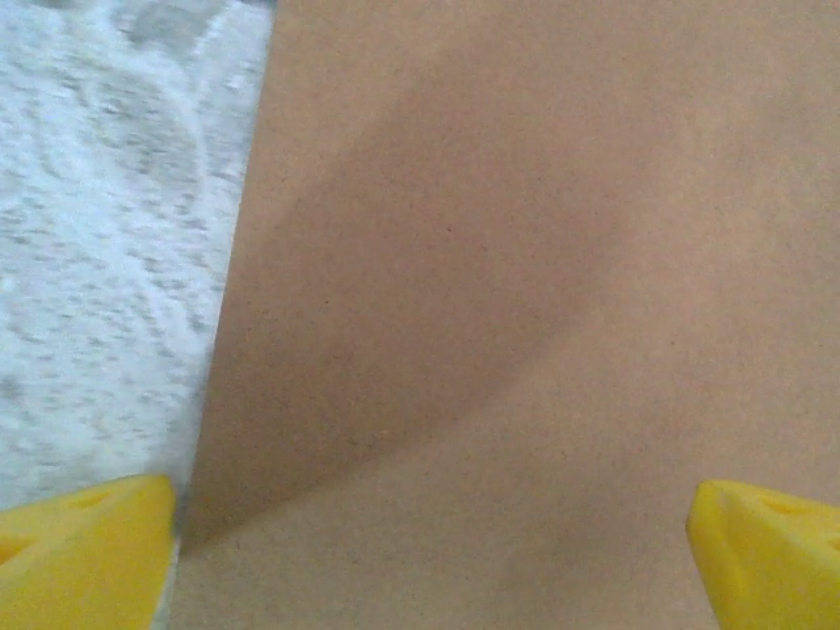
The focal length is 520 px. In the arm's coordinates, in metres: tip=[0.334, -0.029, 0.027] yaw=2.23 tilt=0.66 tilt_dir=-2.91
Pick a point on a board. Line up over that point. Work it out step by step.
Board: pixel (525, 263)
Spot straight below the gripper: (411, 494)
Gap right in the picture ≈ 0.026 m
Gap up in the picture ≈ 0.050 m
Picture right, in the arm's axes = (cos(yaw), sin(yaw)) = (cos(2.23), sin(2.23)) = (-0.612, 0.790)
Picture up, in the arm's axes = (-sin(yaw), cos(yaw)) = (-0.790, -0.612)
Move = gap right × picture right + gap up × picture up = 0.026 × (-0.612, 0.790) + 0.050 × (-0.790, -0.612) = (-0.055, -0.010) m
Goal = tip + move = (0.334, -0.029) + (-0.055, -0.010) = (0.279, -0.039) m
Distance to move = √((-0.055)² + (-0.010)²) = 0.056 m
Lined up before moving (within 0.02 m)? 0.056 ≥ 0.02, so no
